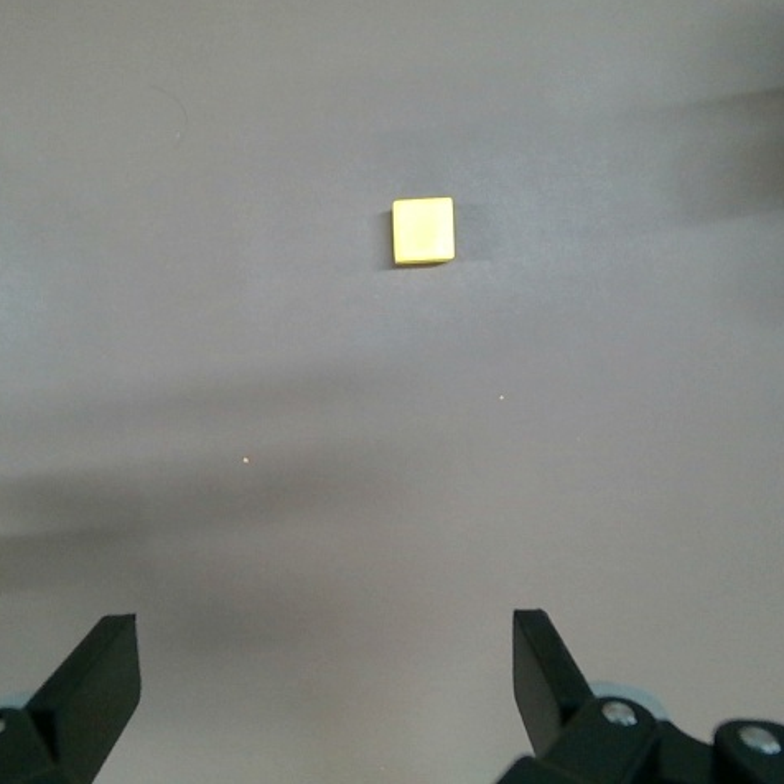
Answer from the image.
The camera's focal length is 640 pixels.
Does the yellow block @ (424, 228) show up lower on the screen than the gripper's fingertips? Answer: no
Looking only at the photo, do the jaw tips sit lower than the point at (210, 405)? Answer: yes
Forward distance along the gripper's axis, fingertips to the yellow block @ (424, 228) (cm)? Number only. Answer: 37.0
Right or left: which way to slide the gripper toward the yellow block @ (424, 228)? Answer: right
